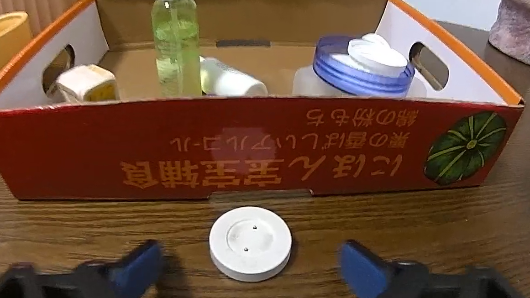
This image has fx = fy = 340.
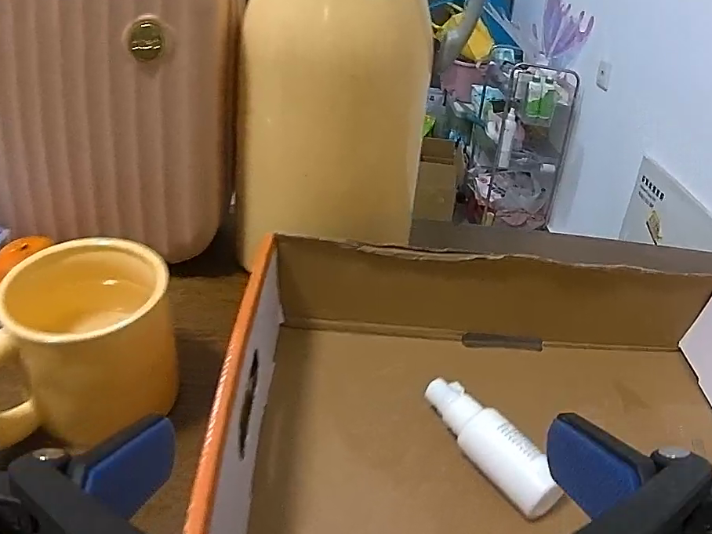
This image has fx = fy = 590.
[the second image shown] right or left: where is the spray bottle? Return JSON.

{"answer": "right"}

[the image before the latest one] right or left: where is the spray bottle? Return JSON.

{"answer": "left"}

